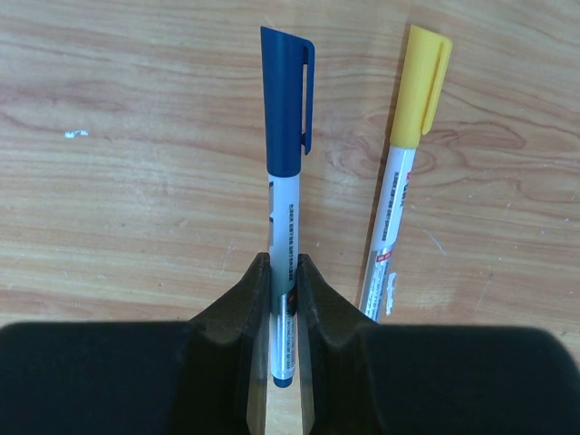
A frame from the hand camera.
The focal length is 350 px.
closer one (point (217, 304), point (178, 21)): point (217, 304)
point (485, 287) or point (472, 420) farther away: point (485, 287)
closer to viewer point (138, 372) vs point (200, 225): point (138, 372)
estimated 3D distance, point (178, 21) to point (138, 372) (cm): 12.3
